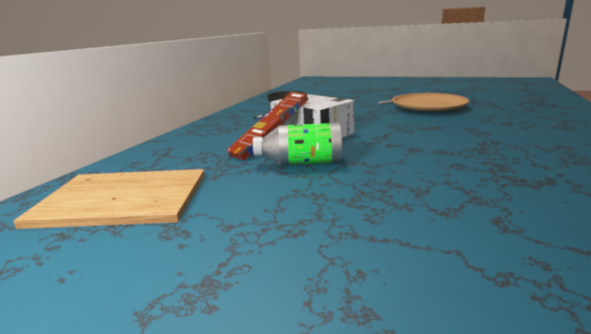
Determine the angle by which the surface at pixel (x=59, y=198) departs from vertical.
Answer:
90°
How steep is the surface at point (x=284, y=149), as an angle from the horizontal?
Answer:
83°
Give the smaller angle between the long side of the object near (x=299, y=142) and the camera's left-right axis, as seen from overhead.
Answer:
0°
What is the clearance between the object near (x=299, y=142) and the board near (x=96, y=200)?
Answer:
7.9 centimetres
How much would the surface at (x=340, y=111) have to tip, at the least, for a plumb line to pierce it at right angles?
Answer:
90°
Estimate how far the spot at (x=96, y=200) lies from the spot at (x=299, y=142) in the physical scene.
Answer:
28.5 centimetres
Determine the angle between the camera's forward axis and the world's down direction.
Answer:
69°
